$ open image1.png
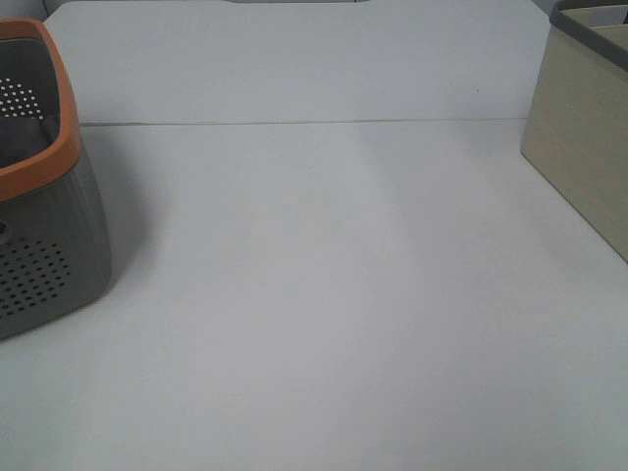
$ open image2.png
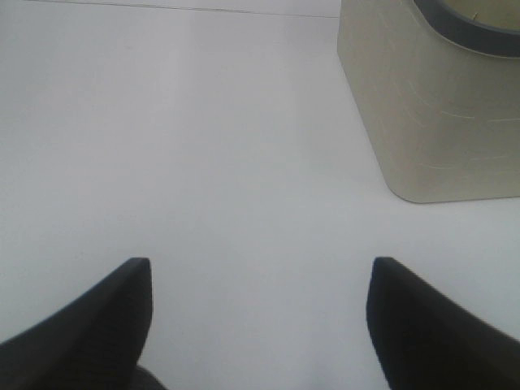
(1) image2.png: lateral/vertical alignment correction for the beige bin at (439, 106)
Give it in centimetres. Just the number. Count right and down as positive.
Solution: [14.7, -1.2]
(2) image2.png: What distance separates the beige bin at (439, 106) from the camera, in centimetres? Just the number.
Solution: 32.6
